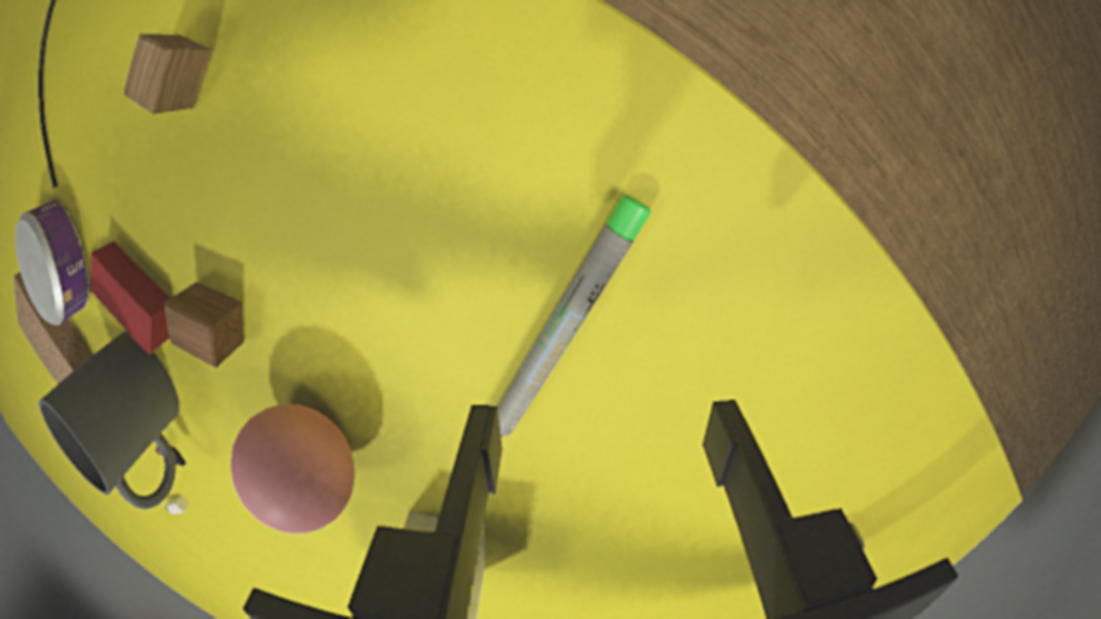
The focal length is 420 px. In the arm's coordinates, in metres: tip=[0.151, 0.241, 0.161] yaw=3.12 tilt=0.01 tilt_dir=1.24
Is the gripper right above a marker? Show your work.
Marker: at (573, 308)
Where the gripper would land: (592, 312)
Gap right in the image ≈ -0.007 m
Gap up in the image ≈ 0.008 m
Image right, in the arm's axes = (cos(yaw), sin(yaw)) = (cos(3.12), sin(3.12)) = (-1.000, 0.022)
Image up, in the arm's axes = (-sin(yaw), cos(yaw)) = (-0.022, -1.000)
Move = gap right × image right + gap up × image up = -0.007 × (-1.000, 0.022) + 0.008 × (-0.022, -1.000) = (0.007, -0.008) m
Target = tip + move = (0.151, 0.241) + (0.007, -0.008) = (0.158, 0.233) m
Distance to move = √(0.007² + (-0.008)²) = 0.011 m
Lined up (within 0.02 m)? 0.011 < 0.02, so yes
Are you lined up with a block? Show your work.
Block: at (205, 324)
Where the gripper would land: (592, 312)
Gap right in the image ≈ -0.169 m
Gap up in the image ≈ 0.008 m, ignoring height (the point only appears below the landing spot because of the viewpoint)
Image right, in the arm's axes = (cos(yaw), sin(yaw)) = (cos(3.12), sin(3.12)) = (-1.000, 0.022)
Image up, in the arm's axes = (-sin(yaw), cos(yaw)) = (-0.022, -1.000)
Move = gap right × image right + gap up × image up = -0.169 × (-1.000, 0.022) + 0.008 × (-0.022, -1.000) = (0.169, -0.012) m
Target = tip + move = (0.151, 0.241) + (0.169, -0.012) = (0.320, 0.229) m
Distance to move = √(0.169² + (-0.012)²) = 0.169 m
Lined up (within 0.02 m)? 0.169 ≥ 0.02, so no
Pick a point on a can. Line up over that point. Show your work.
Can: at (78, 270)
Where the gripper would land: (592, 312)
Gap right in the image ≈ -0.327 m
Gap up in the image ≈ 0.039 m
Image right, in the arm's axes = (cos(yaw), sin(yaw)) = (cos(3.12), sin(3.12)) = (-1.000, 0.022)
Image up, in the arm's axes = (-sin(yaw), cos(yaw)) = (-0.022, -1.000)
Move = gap right × image right + gap up × image up = -0.327 × (-1.000, 0.022) + 0.039 × (-0.022, -1.000) = (0.326, -0.046) m
Target = tip + move = (0.151, 0.241) + (0.326, -0.046) = (0.477, 0.195) m
Distance to move = √(0.326² + (-0.046)²) = 0.329 m
Lined up before the move (within 0.02 m)? 0.329 ≥ 0.02, so no
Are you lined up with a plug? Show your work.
Plug: at (176, 506)
Where the gripper would land: (592, 312)
Gap right in the image ≈ -0.379 m
Gap up in the image ≈ -0.199 m
Image right, in the arm's axes = (cos(yaw), sin(yaw)) = (cos(3.12), sin(3.12)) = (-1.000, 0.022)
Image up, in the arm's axes = (-sin(yaw), cos(yaw)) = (-0.022, -1.000)
Move = gap right × image right + gap up × image up = -0.379 × (-1.000, 0.022) + (-0.199) × (-0.022, -1.000) = (0.383, 0.191) m
Target = tip + move = (0.151, 0.241) + (0.383, 0.191) = (0.534, 0.432) m
Distance to move = √(0.383² + 0.191²) = 0.428 m
Lined up (within 0.02 m)? 0.428 ≥ 0.02, so no
